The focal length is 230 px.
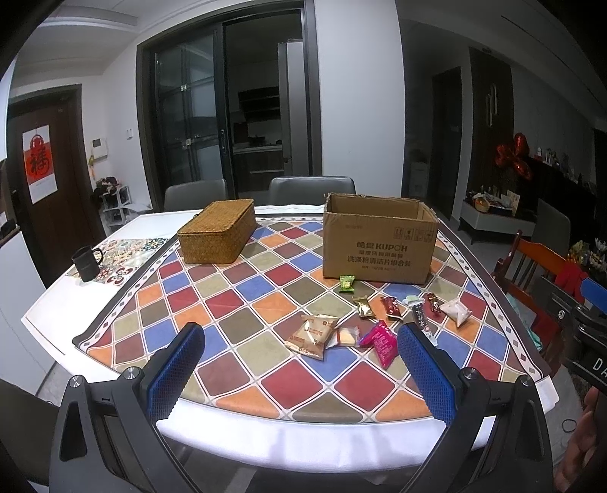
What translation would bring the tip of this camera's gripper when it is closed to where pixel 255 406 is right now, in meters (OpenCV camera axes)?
(-0.060, 0.165, 0.134)

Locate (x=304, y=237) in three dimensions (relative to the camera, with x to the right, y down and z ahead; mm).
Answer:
(10, -59, 688)

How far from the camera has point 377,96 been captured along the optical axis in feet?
4.06

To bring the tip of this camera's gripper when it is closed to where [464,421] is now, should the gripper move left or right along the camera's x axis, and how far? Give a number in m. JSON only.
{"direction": "right", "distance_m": 0.048}

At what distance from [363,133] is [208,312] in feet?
4.90

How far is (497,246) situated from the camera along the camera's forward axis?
198.2 centimetres

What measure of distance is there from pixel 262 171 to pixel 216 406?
3.63 metres

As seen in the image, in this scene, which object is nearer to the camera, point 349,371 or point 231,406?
point 231,406

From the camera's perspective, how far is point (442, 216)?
2.74 meters

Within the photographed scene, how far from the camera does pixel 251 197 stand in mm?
3408

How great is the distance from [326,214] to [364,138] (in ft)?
4.22

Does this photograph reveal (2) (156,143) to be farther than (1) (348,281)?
Yes

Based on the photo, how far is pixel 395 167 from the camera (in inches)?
58.54

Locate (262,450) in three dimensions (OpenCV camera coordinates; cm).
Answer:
(-4.6, 23.4, 20.8)

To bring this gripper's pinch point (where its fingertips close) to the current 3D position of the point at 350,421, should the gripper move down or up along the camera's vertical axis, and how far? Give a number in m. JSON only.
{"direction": "down", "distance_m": 0.174}

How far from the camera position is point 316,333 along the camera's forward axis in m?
0.34

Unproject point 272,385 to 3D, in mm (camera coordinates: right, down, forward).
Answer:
(-39, 182, 295)

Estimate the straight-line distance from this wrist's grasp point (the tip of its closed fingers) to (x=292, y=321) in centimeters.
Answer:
28.6

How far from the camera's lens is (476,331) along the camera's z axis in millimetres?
334

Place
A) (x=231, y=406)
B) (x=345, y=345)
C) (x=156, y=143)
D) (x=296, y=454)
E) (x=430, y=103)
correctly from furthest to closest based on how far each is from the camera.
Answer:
(x=430, y=103) > (x=156, y=143) > (x=345, y=345) > (x=231, y=406) > (x=296, y=454)

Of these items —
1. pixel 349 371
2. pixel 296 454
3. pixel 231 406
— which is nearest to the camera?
pixel 296 454

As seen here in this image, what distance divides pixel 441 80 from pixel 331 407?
153.16 inches

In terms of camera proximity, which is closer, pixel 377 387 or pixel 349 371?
pixel 377 387

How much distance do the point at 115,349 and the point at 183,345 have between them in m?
0.42

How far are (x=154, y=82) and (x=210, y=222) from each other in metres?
1.92

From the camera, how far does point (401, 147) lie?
4.602 feet

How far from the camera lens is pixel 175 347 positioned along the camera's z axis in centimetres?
8.0
